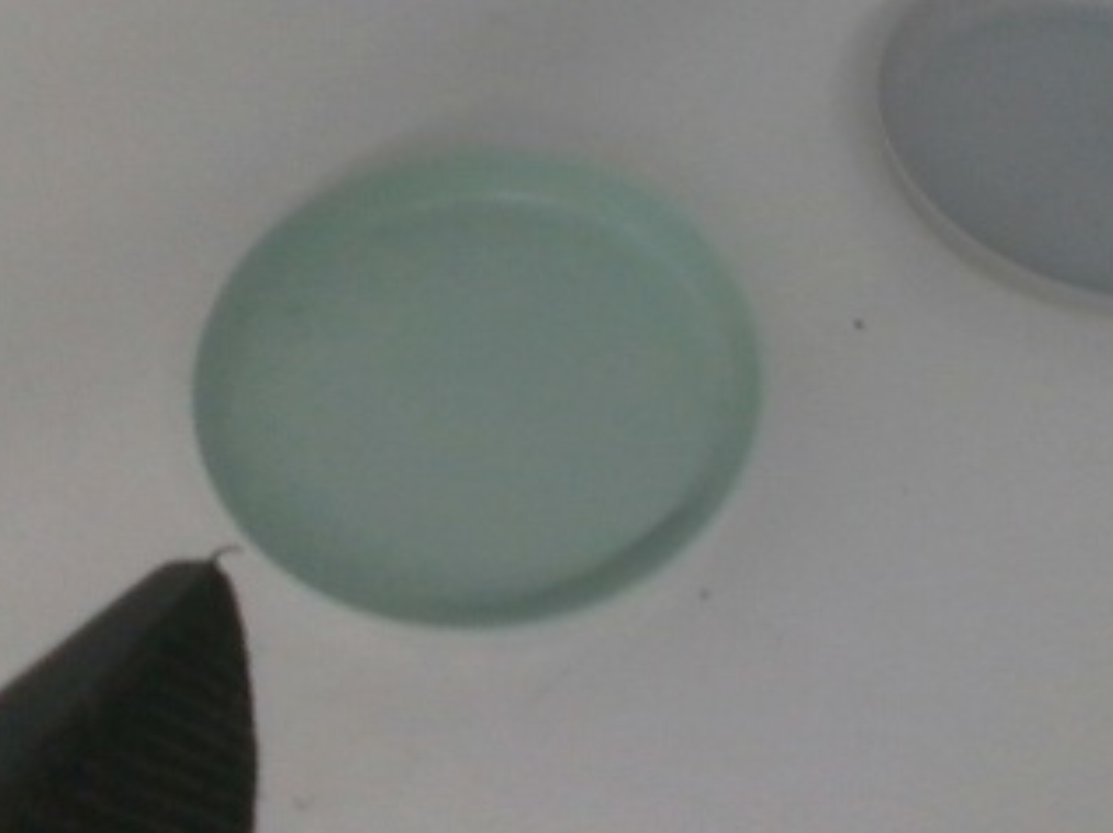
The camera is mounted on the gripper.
1. Is the width of the pale mint green bowl at pixel <481, 344> above 110 millimetres?
Yes
